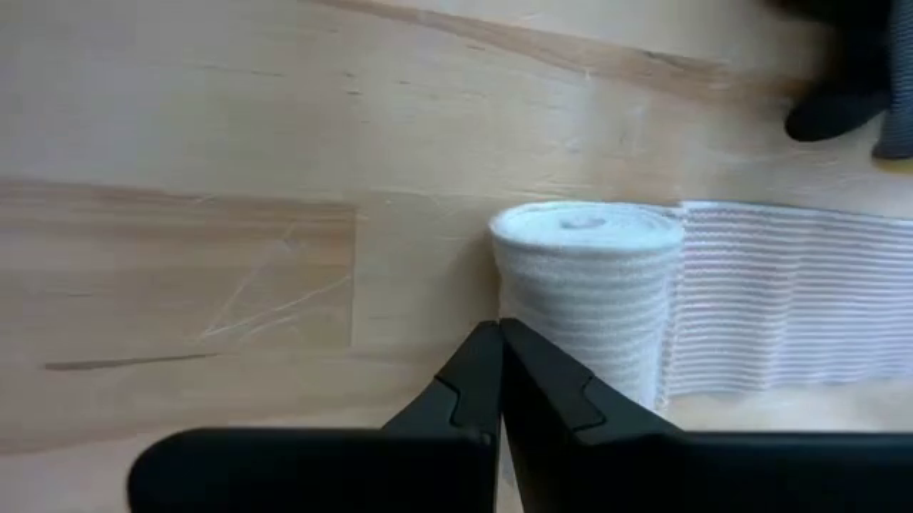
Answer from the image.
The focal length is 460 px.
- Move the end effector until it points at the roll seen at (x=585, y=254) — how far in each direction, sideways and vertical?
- 20mm to the right; 19mm up
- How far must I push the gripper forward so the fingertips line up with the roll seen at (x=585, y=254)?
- 8mm
